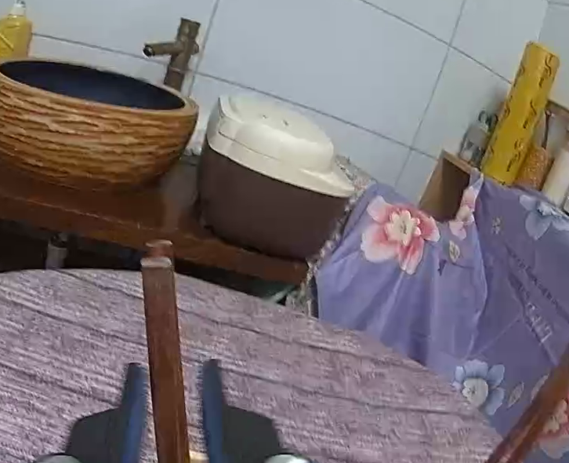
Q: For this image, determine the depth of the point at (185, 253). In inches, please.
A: 26.8
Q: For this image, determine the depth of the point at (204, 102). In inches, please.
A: 41.9
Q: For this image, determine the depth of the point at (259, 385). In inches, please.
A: 17.5
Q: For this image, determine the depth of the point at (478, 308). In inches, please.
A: 36.1
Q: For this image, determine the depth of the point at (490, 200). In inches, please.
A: 42.0
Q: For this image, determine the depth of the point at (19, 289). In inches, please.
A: 16.5
